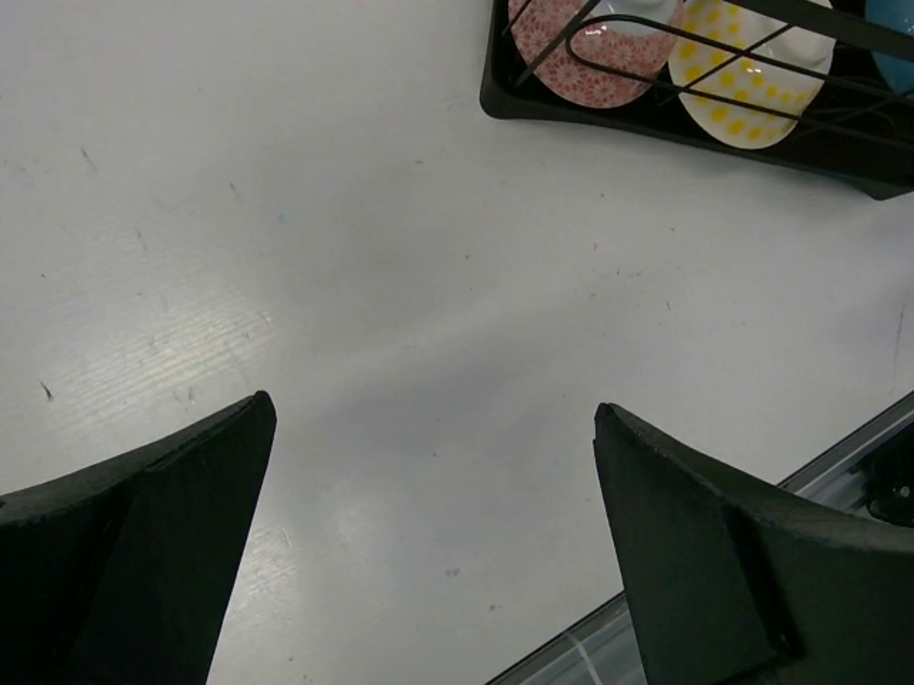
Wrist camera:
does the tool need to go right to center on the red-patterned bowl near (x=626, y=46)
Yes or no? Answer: Yes
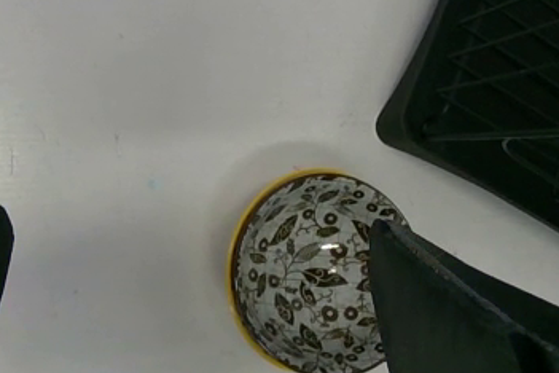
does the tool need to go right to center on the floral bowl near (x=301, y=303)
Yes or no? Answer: Yes
